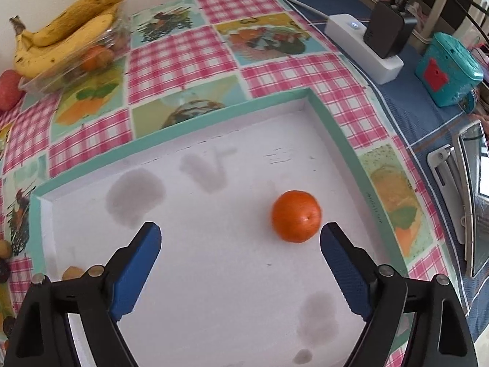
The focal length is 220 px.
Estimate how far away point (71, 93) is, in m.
0.229
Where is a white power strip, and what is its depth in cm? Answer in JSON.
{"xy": [368, 49], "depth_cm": 20.8}
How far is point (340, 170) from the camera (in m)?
0.172
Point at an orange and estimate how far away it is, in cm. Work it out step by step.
Position in the image: (297, 216)
Edge pixels: (296, 190), (296, 243)
Size in the image = 243 - 190 = 53 px
True size ≈ 3.5 cm
Distance = focal length · true size / size in the image = 220 · 3.5 / 53 = 14.5 cm
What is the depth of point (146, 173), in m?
0.181
